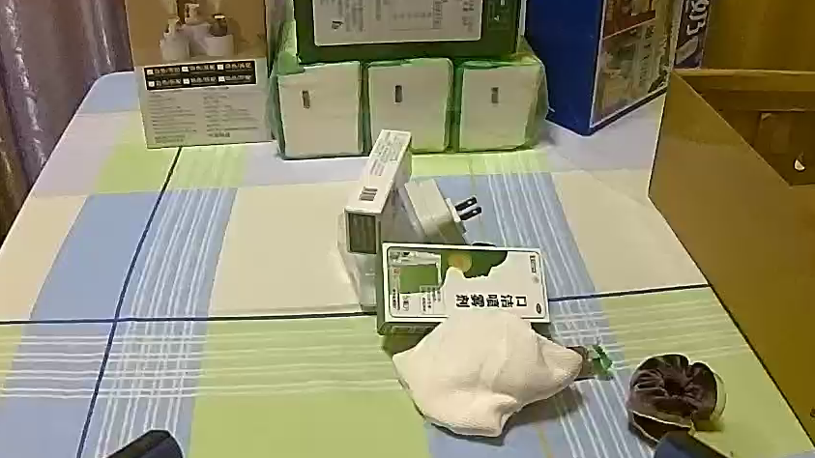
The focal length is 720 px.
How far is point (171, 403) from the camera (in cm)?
44.8
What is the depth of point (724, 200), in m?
0.513
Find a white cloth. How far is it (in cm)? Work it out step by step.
Position in the image: (484, 362)
Endpoints: (423, 412), (534, 331)
Span in pixels = √((534 - 423)² + (412 - 331)²) = 137 px
Physical span ≈ 8.5 cm
Distance = focal length × physical span / span in pixels = 720 × 8.5 / 137 = 44.7 cm
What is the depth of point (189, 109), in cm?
67.3
